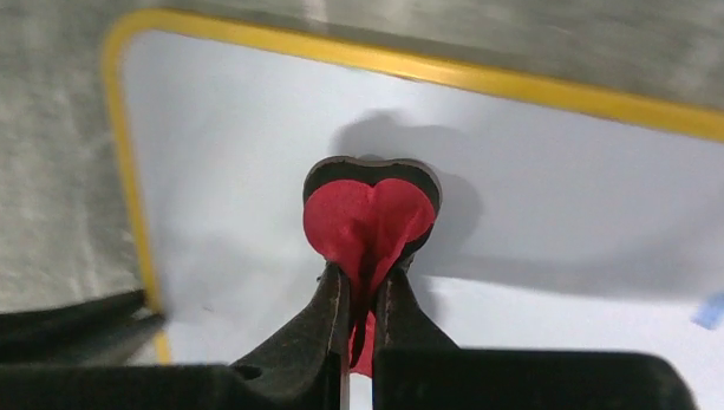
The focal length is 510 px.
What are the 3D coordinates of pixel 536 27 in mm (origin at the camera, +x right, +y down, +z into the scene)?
(40, -41, 116)

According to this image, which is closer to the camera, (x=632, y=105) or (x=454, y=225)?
(x=632, y=105)

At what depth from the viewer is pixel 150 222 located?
200 millimetres

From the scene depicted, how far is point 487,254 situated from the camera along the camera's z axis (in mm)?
146

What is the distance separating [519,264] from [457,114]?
1.83 inches

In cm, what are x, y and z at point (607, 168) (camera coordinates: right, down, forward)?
(6.0, -0.9, 12.2)

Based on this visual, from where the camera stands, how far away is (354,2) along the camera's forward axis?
13.1 cm

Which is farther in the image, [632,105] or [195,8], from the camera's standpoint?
[195,8]

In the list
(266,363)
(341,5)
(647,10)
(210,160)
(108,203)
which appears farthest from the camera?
(108,203)

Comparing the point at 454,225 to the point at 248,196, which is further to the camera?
the point at 248,196

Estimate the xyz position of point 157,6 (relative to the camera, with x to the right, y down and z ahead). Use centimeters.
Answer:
(-6.0, -5.9, 15.6)

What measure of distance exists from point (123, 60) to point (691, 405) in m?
0.179

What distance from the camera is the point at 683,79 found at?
10.8 cm

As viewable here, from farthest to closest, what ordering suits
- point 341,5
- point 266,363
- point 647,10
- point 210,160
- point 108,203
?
point 108,203
point 210,160
point 341,5
point 647,10
point 266,363

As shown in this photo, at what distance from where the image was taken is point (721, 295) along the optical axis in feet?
0.406

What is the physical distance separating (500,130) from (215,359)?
0.160 metres

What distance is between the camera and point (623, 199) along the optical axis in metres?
0.123

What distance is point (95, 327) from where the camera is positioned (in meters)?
0.195

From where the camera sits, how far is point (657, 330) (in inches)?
5.31

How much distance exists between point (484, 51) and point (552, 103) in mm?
21

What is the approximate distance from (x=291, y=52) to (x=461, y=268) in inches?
3.09

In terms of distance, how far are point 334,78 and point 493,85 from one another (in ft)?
0.142

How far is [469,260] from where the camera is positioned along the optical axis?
0.149 metres
